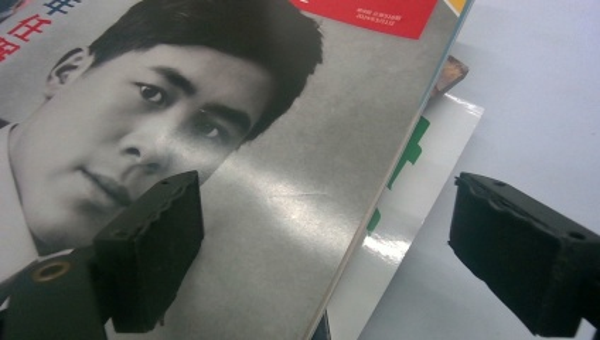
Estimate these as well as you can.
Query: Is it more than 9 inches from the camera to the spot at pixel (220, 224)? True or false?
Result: false
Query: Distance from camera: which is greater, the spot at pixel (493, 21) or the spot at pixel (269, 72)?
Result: the spot at pixel (493, 21)
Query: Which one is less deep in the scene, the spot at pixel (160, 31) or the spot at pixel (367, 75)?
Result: the spot at pixel (367, 75)
